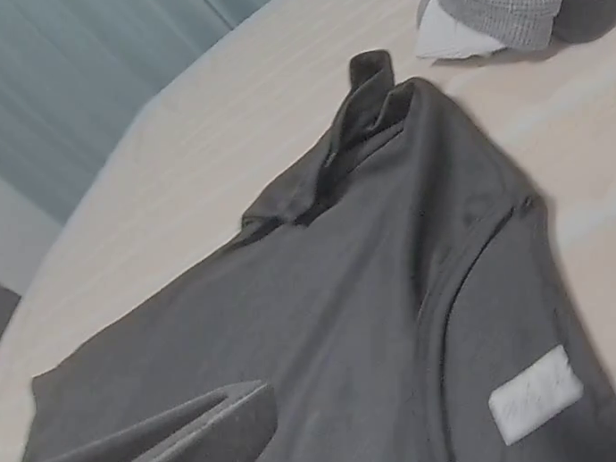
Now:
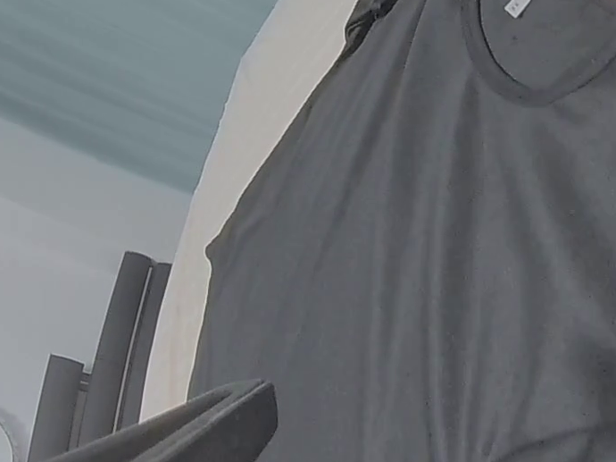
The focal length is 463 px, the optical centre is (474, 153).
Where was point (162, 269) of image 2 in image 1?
[7, 299]
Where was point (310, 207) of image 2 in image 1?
out of view
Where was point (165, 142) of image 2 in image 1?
[45, 159]
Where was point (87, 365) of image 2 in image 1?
out of view
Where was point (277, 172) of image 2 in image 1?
[119, 361]
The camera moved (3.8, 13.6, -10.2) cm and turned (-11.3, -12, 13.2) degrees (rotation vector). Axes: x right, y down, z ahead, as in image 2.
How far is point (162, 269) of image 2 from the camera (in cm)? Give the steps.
Match in image 1: (7, 299)
Lens distortion: too large to triangulate
Estimated depth ~ 212.1 cm
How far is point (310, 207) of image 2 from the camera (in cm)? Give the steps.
Match in image 1: out of view, so can't triangulate
Estimated depth ~ 37.8 cm
